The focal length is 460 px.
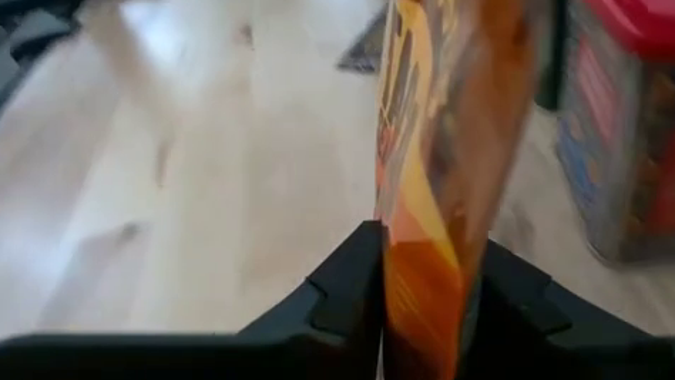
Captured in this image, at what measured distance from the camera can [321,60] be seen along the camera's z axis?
0.279 meters

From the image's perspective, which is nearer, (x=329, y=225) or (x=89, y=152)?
(x=329, y=225)

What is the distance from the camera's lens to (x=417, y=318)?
0.068m

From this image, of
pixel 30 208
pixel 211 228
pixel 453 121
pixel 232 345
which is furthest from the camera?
pixel 30 208

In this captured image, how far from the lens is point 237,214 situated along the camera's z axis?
7.93 inches

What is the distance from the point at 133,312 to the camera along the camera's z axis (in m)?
0.179

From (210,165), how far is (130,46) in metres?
0.201

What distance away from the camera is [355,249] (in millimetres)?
87

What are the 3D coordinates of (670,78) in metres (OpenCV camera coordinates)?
(0.070, -0.023, 0.090)

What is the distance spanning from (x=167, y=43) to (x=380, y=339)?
33.9 cm

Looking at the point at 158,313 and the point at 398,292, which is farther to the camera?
the point at 158,313

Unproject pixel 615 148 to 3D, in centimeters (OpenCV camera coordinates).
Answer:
(7.2, -1.1, 11.2)

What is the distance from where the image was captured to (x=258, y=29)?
0.337 metres

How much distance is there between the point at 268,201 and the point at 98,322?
0.077 m

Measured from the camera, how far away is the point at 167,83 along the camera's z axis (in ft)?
1.015

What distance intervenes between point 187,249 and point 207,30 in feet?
0.734

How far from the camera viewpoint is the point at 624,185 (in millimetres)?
115

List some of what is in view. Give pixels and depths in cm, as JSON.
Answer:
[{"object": "orange taco packet", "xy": [449, 125], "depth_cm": 5.6}]
